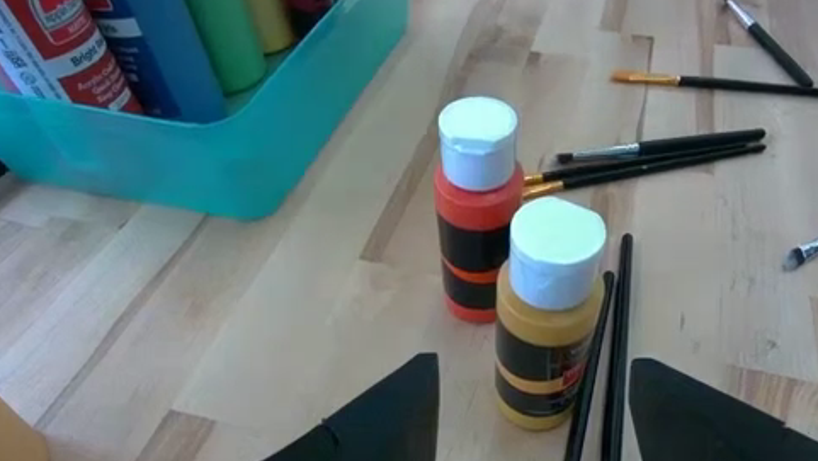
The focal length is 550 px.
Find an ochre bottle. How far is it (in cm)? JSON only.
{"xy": [551, 283], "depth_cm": 15.8}
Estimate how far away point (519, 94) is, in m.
0.363
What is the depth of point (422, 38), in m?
0.406
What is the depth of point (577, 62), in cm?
38.5
